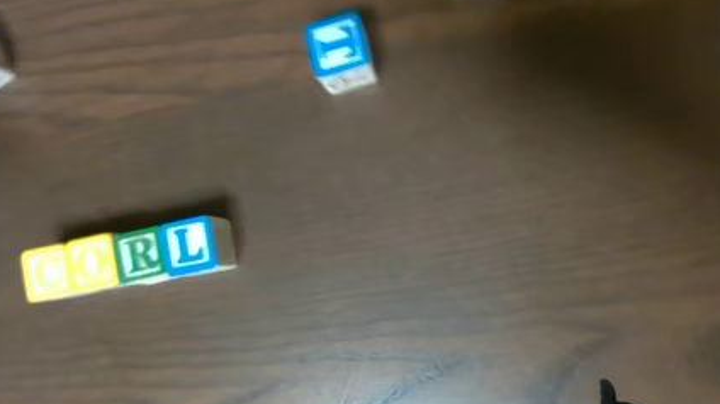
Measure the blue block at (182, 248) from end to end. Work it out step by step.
Physical size ≈ 3.2 cm
Edges: (161, 252), (215, 242)
Size in pixels = sqrt((215 - 161)^2 + (252 - 242)^2) = 55 px
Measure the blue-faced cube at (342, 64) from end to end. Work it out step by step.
Physical size ≈ 3.9 cm
Edges: (331, 18), (349, 91)
Size in pixels = sqrt((349 - 331)^2 + (91 - 18)^2) = 75 px
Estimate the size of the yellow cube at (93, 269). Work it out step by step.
Physical size ≈ 3.1 cm
Edges: (88, 238), (97, 291)
Size in pixels = sqrt((97 - 88)^2 + (291 - 238)^2) = 54 px
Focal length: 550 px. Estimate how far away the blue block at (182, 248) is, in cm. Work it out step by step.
Distance = focal length * physical size / size in pixels = 550 * 3.2 / 55 = 32.0 cm
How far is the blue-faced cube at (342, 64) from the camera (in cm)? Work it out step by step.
Distance = focal length * physical size / size in pixels = 550 * 3.9 / 75 = 28.6 cm
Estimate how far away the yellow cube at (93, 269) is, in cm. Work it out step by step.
Distance = focal length * physical size / size in pixels = 550 * 3.1 / 54 = 31.6 cm
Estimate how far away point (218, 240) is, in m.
0.312
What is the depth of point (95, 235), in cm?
34.7
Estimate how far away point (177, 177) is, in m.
0.339
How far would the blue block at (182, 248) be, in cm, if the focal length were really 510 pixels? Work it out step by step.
Distance = focal length * physical size / size in pixels = 510 * 3.2 / 55 = 29.7 cm
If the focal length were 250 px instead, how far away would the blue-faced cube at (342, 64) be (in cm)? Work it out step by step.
Distance = focal length * physical size / size in pixels = 250 * 3.9 / 75 = 13.0 cm
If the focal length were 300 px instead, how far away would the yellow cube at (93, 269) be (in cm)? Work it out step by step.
Distance = focal length * physical size / size in pixels = 300 * 3.1 / 54 = 17.2 cm
